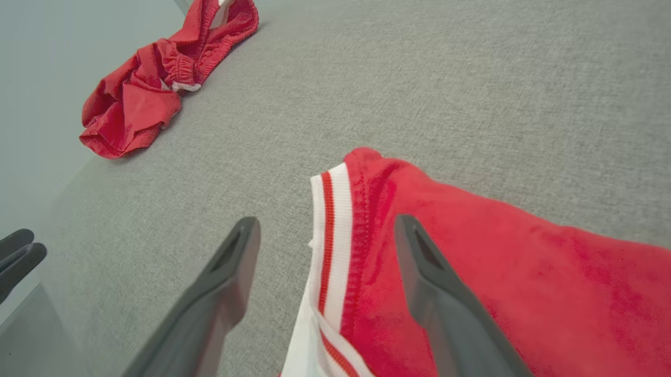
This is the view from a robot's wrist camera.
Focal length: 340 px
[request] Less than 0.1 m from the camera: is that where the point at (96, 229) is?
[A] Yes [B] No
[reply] [B] No
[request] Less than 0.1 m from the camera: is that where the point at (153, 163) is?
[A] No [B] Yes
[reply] [A] No
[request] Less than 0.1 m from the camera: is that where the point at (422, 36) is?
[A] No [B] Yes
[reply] [A] No
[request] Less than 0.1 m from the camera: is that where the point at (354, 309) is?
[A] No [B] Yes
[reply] [A] No
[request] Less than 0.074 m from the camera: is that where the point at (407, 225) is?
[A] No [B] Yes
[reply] [A] No
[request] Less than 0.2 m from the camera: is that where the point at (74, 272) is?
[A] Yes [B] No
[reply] [B] No
